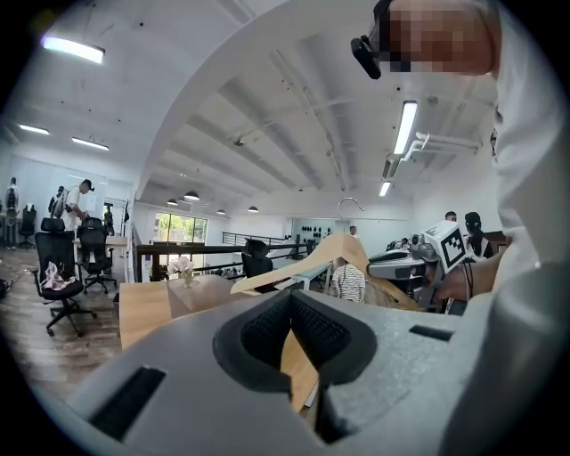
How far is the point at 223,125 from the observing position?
8.768ft

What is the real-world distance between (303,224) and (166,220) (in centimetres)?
670.5

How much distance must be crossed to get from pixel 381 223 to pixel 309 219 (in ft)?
10.05

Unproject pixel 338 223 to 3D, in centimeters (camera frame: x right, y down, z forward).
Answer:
(229.8, -10.3, 561.4)

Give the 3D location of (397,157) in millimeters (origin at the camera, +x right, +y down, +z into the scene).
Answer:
(2136, -1310, 1968)

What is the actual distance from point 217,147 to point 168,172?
9.127ft

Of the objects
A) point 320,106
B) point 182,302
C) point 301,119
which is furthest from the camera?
point 301,119

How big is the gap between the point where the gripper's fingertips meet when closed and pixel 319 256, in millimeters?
151

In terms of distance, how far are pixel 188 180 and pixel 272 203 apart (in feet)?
13.26

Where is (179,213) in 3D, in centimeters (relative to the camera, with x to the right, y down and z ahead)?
(-524.7, -60.0, 559.9)

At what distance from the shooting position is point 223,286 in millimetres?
545

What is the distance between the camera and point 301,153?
3.74 meters

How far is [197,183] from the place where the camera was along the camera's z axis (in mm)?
5550

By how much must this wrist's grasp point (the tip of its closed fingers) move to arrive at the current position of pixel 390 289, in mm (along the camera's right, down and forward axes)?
(197, 74, 100)

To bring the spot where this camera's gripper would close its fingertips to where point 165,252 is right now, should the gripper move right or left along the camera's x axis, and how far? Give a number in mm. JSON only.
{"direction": "left", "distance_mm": 1074}

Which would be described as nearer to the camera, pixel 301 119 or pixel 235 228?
pixel 301 119

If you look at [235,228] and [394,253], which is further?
[235,228]

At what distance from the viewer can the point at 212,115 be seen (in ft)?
7.57

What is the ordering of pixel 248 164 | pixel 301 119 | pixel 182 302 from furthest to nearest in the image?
pixel 248 164 > pixel 301 119 > pixel 182 302

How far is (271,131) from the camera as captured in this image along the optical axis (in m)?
2.79

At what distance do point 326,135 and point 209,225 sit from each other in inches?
251.24

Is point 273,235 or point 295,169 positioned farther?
point 273,235

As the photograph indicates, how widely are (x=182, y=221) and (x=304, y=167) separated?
6.38 metres

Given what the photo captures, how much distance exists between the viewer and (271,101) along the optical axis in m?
2.00

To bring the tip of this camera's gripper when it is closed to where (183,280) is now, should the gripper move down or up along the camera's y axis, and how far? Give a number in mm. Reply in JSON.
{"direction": "down", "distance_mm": 190}

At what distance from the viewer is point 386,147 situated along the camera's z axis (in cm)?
249.5

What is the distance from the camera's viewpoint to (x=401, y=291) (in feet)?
0.66
